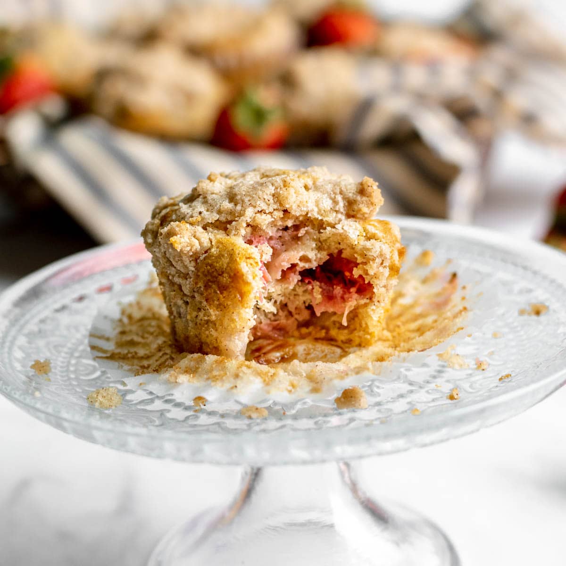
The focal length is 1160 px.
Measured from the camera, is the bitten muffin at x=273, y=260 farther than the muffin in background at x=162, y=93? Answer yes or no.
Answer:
No
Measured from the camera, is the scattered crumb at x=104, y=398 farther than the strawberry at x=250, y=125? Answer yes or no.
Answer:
No
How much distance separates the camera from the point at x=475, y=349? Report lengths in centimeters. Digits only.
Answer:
30.9
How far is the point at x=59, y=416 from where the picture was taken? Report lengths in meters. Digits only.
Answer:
0.283
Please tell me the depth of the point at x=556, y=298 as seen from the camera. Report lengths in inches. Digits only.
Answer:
12.9
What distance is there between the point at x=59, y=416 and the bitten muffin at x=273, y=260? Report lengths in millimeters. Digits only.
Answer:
74
